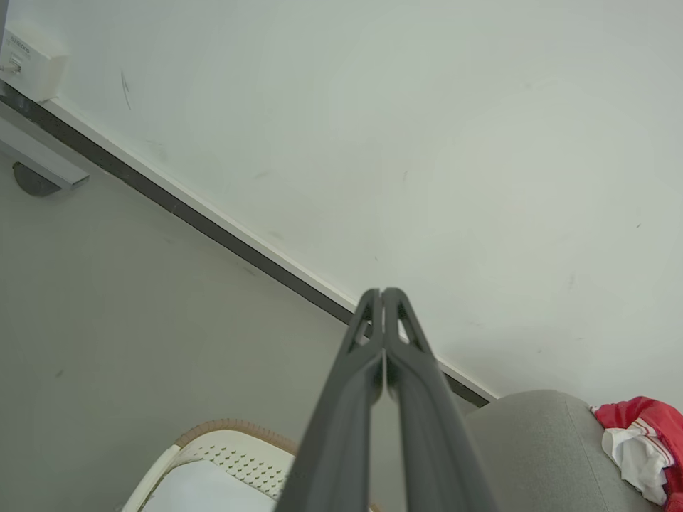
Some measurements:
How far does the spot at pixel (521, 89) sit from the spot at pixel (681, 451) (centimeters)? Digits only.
61.0

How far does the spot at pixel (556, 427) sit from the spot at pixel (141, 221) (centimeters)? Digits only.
84.9

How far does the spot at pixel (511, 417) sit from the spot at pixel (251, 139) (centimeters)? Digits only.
70.4

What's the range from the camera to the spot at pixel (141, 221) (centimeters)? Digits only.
71.1

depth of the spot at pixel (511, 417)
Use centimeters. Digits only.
60.1

